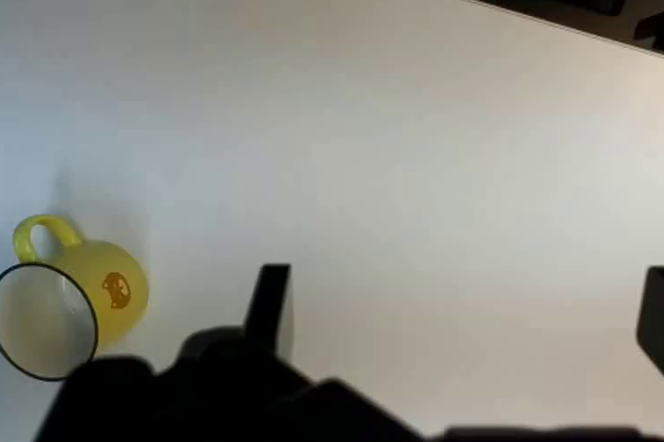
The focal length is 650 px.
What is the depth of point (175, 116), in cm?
53.1
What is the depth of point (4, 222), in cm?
58.7
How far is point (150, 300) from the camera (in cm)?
57.2
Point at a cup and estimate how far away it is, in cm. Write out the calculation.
Position in the image: (47, 325)
Edge pixels: (28, 374), (94, 240)
Span in the image = √((94 − 28)² + (374 − 240)²) = 149 px
Physical span ≈ 11.6 cm
Depth = focal length × physical span ÷ span in the image = 650 × 11.6 ÷ 149 = 50.6 cm
